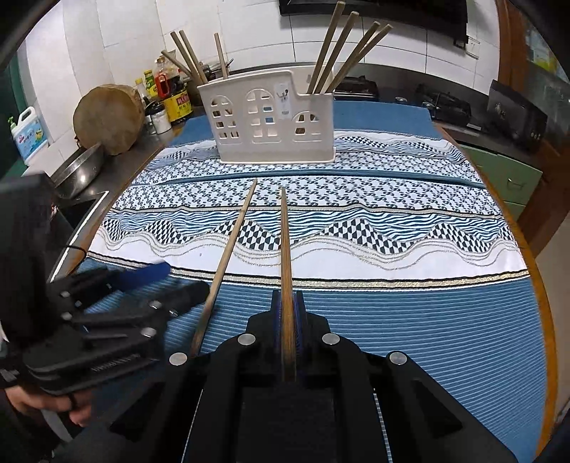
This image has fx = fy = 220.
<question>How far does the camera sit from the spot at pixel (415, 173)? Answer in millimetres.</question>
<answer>267 millimetres</answer>
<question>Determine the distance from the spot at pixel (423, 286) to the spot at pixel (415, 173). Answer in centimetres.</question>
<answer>17.8 centimetres</answer>
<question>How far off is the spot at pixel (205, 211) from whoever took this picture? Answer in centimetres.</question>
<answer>28.0 centimetres</answer>
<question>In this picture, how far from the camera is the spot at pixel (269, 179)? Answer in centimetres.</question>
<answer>30.4 centimetres</answer>
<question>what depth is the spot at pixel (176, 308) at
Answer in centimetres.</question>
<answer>12.5 centimetres</answer>
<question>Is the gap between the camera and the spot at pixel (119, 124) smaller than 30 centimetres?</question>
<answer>No</answer>
